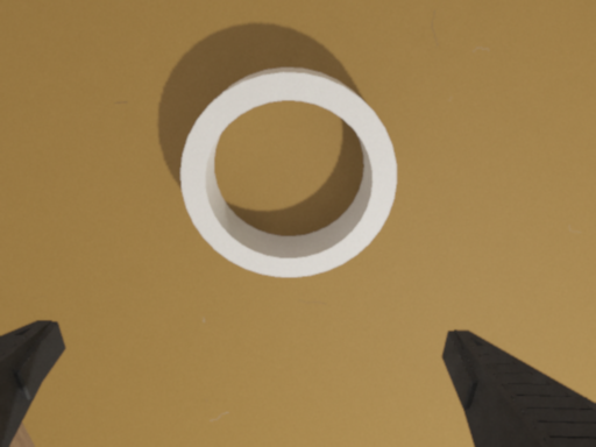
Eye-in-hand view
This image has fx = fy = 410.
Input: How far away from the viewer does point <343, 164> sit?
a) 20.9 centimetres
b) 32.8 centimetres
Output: a) 20.9 centimetres
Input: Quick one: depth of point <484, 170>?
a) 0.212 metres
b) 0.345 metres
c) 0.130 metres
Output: a) 0.212 metres
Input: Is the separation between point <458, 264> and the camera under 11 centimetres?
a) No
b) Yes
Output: a) No
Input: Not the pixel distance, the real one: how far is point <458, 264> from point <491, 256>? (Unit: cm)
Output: 1.9 centimetres
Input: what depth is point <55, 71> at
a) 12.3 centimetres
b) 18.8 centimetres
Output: b) 18.8 centimetres
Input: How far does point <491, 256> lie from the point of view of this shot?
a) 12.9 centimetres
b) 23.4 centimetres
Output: b) 23.4 centimetres
